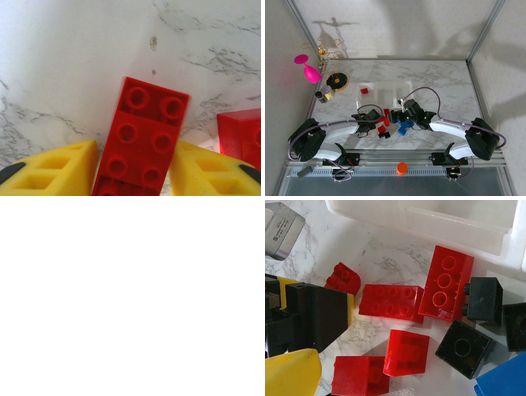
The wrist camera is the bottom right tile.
How far does the hand have to reach forward to get level with the legos at pixel (445, 280) (cm)? Roughly is fine. Number only. -> 10
pointing line of jaws within 4 cm of the legos at pixel (445, 280)
True or false? -> True.
